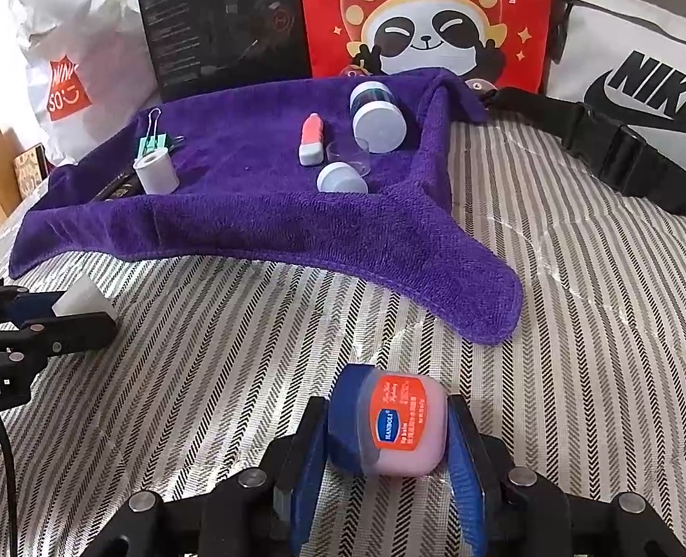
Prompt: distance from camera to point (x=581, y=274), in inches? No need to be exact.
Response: About 6 in.

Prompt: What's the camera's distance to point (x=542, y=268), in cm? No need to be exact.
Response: About 16 cm from the camera.

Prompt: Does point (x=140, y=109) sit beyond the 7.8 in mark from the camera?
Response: Yep.

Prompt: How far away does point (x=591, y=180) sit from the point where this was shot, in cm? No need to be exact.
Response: Point (x=591, y=180) sits about 22 cm away.

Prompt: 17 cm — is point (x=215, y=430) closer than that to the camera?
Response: Yep.

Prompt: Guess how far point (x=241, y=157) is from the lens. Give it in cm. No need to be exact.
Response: The camera is 28 cm from point (x=241, y=157).

